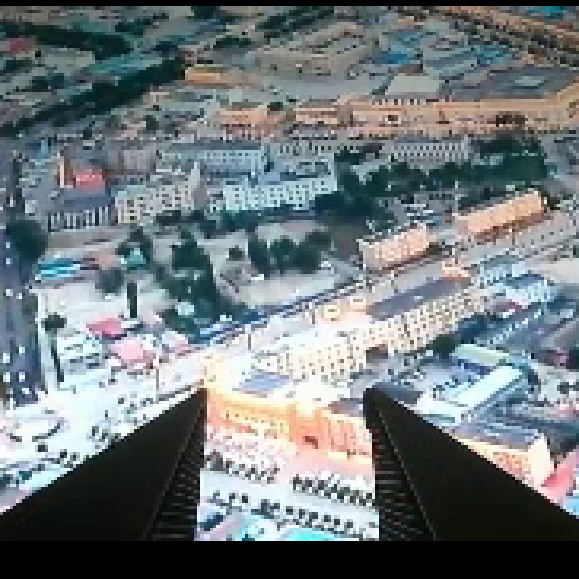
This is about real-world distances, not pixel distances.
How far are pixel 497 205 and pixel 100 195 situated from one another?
7.83 inches

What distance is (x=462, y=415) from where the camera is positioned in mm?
339

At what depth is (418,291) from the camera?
0.35 m

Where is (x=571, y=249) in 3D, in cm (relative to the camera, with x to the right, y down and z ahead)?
(14.4, -2.0, 39.6)

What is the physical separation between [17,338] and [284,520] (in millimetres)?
139

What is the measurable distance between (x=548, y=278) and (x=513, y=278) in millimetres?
20

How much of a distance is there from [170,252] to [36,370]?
79 mm

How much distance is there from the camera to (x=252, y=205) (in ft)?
1.19

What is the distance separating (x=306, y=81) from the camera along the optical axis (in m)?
0.39

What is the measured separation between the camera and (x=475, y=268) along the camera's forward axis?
0.37 m

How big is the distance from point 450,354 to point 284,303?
79mm

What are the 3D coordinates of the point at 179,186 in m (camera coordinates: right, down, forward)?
(-0.053, -0.050, 0.365)

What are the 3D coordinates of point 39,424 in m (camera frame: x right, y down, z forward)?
(-0.104, 0.056, 0.315)

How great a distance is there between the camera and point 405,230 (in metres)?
0.36

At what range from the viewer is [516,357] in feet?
1.17

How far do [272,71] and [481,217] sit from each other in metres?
0.13

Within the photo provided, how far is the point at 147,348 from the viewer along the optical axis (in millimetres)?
331

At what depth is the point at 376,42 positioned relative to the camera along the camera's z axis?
41.0 cm
